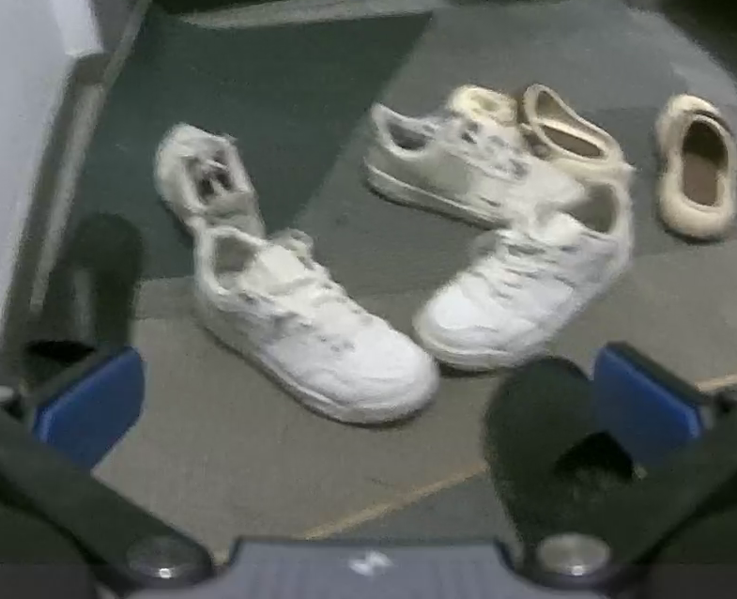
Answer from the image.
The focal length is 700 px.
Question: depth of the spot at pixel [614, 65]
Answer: 1076 millimeters

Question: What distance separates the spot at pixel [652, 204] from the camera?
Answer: 849 millimeters

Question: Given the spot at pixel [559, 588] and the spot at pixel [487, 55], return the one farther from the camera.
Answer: The spot at pixel [487, 55]

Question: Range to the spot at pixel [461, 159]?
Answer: 800 millimeters

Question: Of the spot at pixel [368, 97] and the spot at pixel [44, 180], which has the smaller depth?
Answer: The spot at pixel [44, 180]

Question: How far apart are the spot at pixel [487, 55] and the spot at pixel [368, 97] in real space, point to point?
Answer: 230 millimeters

